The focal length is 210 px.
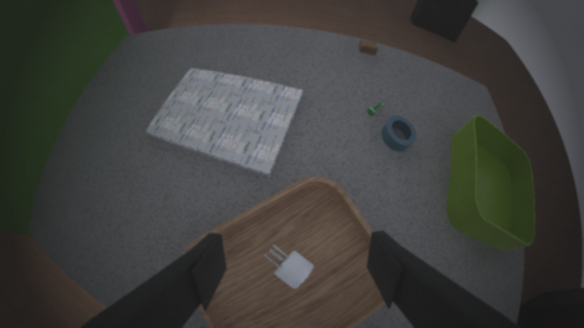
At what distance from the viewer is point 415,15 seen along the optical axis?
5.730 ft

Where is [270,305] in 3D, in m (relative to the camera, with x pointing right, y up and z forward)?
(-0.022, -0.149, 0.187)

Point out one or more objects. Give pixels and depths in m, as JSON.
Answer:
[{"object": "block", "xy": [368, 47], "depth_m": 0.340}, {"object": "book", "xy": [228, 117], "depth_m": 0.269}, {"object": "tray", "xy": [315, 236], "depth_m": 0.220}, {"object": "bin", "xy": [494, 188], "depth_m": 0.248}, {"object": "bolt", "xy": [377, 107], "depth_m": 0.288}, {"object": "plug", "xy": [291, 267], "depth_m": 0.175}]

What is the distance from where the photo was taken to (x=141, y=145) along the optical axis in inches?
10.21

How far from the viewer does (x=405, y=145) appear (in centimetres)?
25.2

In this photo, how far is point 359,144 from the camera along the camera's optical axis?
27.1 centimetres

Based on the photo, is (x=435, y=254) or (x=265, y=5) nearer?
(x=435, y=254)

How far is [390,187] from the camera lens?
0.248 m

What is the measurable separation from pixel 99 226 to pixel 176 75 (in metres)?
0.282

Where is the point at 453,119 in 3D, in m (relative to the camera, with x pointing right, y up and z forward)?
(0.296, 0.081, 0.303)

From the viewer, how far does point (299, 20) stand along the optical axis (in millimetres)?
1648

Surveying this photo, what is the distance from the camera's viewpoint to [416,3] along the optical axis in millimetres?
1677

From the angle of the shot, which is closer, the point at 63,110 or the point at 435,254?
the point at 435,254

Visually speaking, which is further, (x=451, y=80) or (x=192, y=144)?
(x=451, y=80)

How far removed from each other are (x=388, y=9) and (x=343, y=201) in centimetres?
284.8

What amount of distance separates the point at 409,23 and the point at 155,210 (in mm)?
2830

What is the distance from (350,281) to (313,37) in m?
0.413

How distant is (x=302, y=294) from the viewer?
19.3 centimetres
